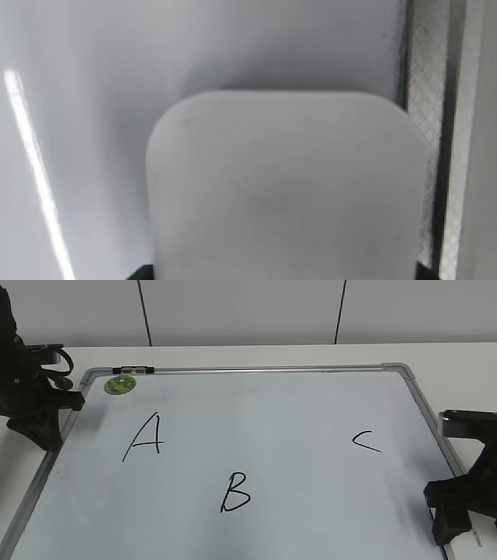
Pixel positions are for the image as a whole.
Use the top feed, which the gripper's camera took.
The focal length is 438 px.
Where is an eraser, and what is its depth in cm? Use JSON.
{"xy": [280, 223], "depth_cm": 9.8}
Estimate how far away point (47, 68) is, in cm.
12.4
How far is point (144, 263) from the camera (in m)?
0.14
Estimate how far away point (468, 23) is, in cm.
11.4
